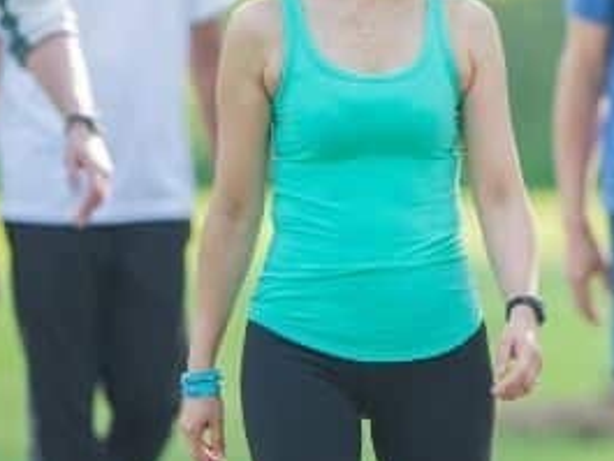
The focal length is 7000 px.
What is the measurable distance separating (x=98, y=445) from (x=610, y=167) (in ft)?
4.62

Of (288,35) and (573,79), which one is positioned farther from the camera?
(573,79)

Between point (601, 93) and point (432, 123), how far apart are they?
5.39 m

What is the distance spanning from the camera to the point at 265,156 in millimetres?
11522

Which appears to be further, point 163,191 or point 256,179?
point 163,191

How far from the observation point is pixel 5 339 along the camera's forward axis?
129 feet

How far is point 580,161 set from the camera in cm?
1675

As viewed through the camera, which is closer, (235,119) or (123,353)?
(235,119)

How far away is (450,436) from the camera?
37.9ft

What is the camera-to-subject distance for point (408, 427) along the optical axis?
37.8 ft

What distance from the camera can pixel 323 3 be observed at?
11.6 metres

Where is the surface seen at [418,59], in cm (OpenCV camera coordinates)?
(18, -28, 1151)

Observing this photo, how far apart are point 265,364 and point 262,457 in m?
0.15

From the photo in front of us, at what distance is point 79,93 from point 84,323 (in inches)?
61.7

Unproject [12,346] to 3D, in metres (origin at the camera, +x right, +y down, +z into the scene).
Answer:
(-1.62, 0.64, 38.63)

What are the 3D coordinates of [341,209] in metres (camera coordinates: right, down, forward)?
(0.06, -0.03, 11.38)

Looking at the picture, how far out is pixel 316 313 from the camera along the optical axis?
1140 centimetres

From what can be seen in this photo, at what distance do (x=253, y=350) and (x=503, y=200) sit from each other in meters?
0.55

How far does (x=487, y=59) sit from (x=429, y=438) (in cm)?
65

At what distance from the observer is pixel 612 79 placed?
16610 mm

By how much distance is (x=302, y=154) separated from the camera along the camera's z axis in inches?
449
